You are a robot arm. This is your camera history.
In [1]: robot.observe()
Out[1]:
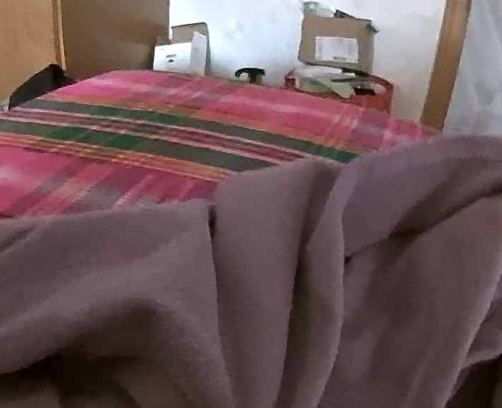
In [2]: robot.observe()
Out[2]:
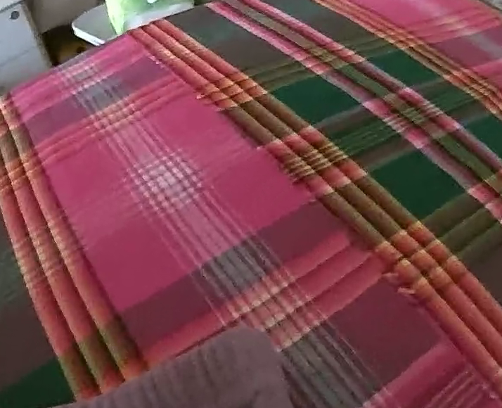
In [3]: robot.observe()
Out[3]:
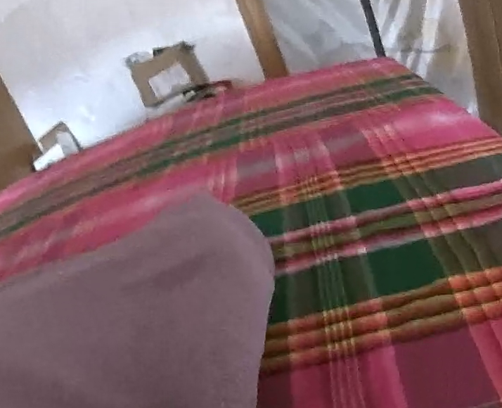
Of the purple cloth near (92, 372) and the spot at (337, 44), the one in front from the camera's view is the purple cloth near (92, 372).
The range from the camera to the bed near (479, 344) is 154 millimetres.
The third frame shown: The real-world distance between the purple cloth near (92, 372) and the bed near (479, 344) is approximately 155 millimetres.
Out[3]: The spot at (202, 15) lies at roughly 1429 millimetres from the camera.
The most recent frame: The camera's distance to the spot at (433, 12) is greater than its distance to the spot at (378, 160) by 1286 millimetres.
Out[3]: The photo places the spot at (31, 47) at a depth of 1486 millimetres.
